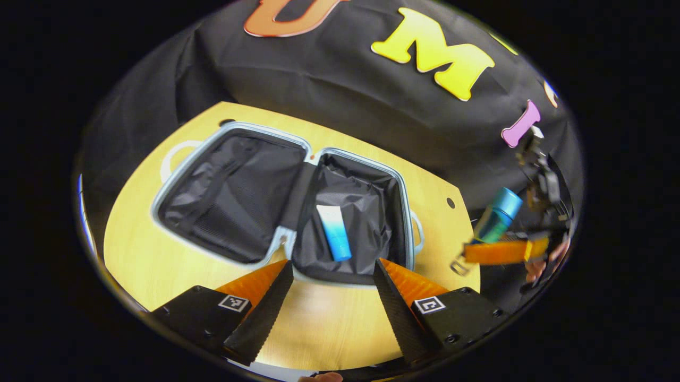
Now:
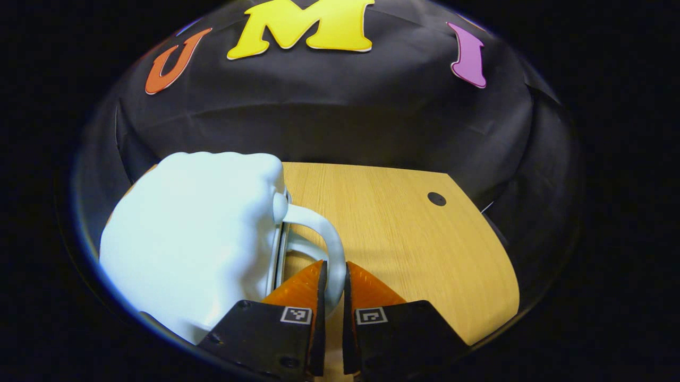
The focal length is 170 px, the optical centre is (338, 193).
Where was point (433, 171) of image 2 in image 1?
[452, 184]
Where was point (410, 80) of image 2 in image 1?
[471, 129]
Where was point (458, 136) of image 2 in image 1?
[478, 169]
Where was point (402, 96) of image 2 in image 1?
[462, 136]
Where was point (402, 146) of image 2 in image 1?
[444, 162]
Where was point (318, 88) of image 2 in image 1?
[421, 111]
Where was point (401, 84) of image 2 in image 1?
[465, 129]
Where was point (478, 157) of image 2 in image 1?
[483, 186]
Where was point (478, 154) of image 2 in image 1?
[484, 184]
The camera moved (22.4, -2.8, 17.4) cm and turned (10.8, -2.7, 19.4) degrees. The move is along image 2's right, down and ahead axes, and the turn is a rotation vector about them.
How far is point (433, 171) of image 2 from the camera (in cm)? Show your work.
In image 1: (452, 184)
Lens distortion: too large to triangulate
Depth ~ 47.0 cm
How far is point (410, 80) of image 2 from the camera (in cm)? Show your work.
In image 1: (471, 129)
Lens distortion: too large to triangulate
Depth ~ 27.8 cm
